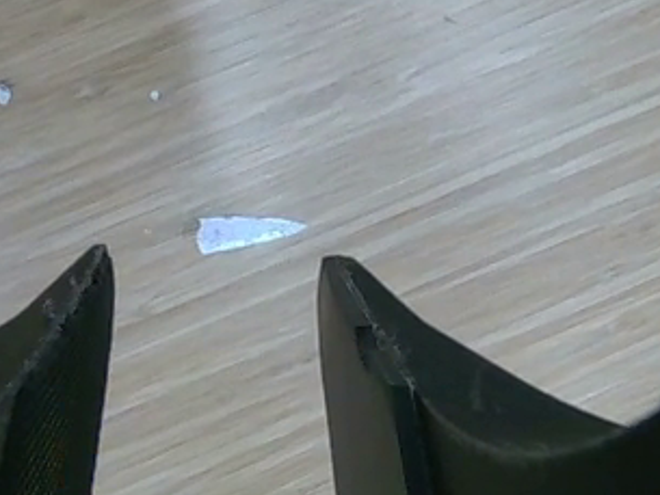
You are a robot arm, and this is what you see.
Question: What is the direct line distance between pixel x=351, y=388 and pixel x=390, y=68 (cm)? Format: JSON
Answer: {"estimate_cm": 17.5}

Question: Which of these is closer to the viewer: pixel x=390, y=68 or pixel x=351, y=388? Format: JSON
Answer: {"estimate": "pixel x=351, y=388"}

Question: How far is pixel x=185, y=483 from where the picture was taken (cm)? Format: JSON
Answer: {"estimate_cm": 30.3}

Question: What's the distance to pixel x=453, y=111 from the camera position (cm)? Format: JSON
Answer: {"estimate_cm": 27.9}

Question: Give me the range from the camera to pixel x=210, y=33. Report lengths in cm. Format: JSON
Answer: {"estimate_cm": 25.0}

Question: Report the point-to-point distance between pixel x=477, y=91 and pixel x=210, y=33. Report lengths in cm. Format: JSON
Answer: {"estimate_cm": 8.9}

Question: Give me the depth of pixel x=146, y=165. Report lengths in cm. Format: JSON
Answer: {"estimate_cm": 25.9}

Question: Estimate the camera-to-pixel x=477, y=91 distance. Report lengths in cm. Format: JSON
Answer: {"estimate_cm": 27.9}

